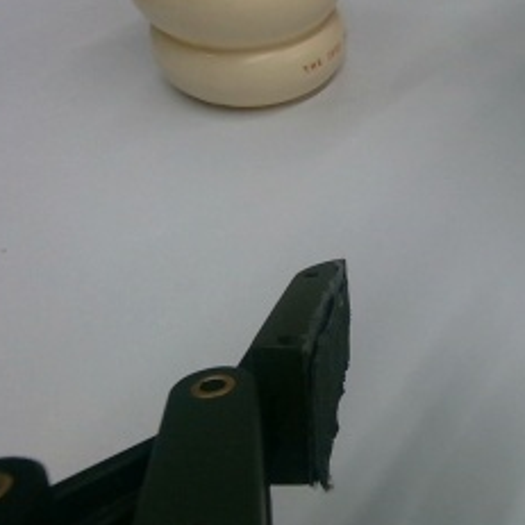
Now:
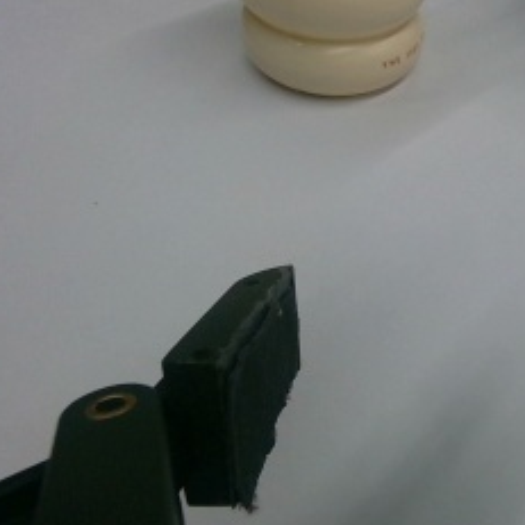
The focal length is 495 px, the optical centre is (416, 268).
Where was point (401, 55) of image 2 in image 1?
[322, 57]
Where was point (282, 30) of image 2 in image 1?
[193, 44]
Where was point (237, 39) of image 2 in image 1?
[153, 57]
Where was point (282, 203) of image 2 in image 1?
[213, 225]
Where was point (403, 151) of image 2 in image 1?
[336, 156]
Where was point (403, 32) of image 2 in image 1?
[322, 33]
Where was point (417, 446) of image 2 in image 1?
[371, 464]
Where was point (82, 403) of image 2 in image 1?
on the gripper
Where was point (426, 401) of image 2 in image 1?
[377, 415]
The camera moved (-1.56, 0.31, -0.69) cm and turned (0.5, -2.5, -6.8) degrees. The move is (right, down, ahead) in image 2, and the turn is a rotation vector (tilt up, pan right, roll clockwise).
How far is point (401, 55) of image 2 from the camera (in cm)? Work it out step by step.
In image 1: (322, 57)
Lens distortion: small
With the camera's turn undone = (322, 57) rotated by (-0.5, 2.5, 6.8) degrees = (370, 55)
Shift in x = 370 − 401 = -31 px
Pixels from centre = 370 − 416 = -46 px
Depth = (focal length × move right − pixels from centre × move ahead) ÷ shift = (495 × (-1.56) − (-46) × (-0.69)) ÷ (-31) = (-772.2 − 31.74) ÷ (-31) = -803.94 ÷ (-31) = 25.9 cm
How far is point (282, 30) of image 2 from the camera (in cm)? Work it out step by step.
In image 1: (193, 44)
Lens distortion: small
With the camera's turn undone = (193, 44) rotated by (-0.5, 2.5, 6.8) degrees = (246, 30)
Shift in x = 246 − 282 = -36 px
Pixels from centre = 246 − 416 = -170 px
Depth = (focal length × move right − pixels from centre × move ahead) ÷ shift = (495 × (-1.56) − (-170) × (-0.69)) ÷ (-36) = (-772.2 − 117.3) ÷ (-36) = -889.5 ÷ (-36) = 24.7 cm
